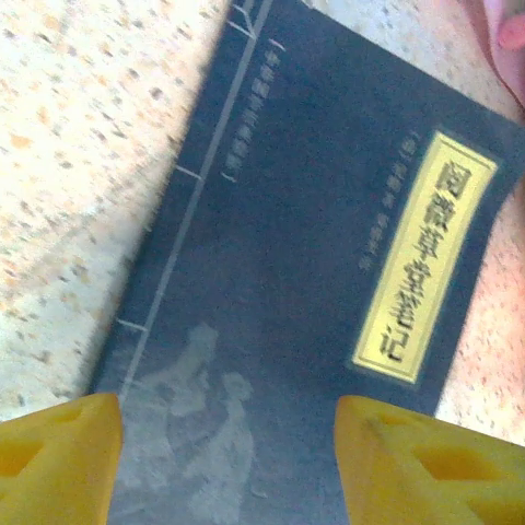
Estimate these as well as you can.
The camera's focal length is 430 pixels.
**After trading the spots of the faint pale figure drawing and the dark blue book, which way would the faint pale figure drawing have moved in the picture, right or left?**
Right.

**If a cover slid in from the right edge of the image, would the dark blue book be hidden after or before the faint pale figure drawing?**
Before.

